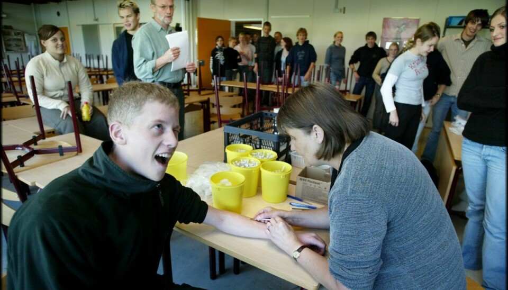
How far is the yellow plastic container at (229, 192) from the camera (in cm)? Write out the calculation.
Edges: (228, 170), (228, 211)
True span ~ 16.0 cm
Span in pixels = 211 - 170 = 41 px
Focal length ~ 310 px
Depth = focal length * true span / span in pixels = 310 * 16.0 / 41 = 121.0 cm
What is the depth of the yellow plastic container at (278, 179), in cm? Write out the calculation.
Edges: (276, 160), (276, 203)
True span ~ 17.8 cm
Span in pixels = 203 - 160 = 43 px
Depth = focal length * true span / span in pixels = 310 * 17.8 / 43 = 128.3 cm
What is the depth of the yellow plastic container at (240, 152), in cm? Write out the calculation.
Edges: (225, 159), (252, 148)
True span ~ 14.4 cm
Span in pixels = sqrt((252 - 225)**2 + (159 - 148)**2) = 29 px
Depth = focal length * true span / span in pixels = 310 * 14.4 / 29 = 153.9 cm
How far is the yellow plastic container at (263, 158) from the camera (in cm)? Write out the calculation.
Edges: (260, 148), (260, 186)
True span ~ 17.9 cm
Span in pixels = 186 - 148 = 38 px
Depth = focal length * true span / span in pixels = 310 * 17.9 / 38 = 146.0 cm
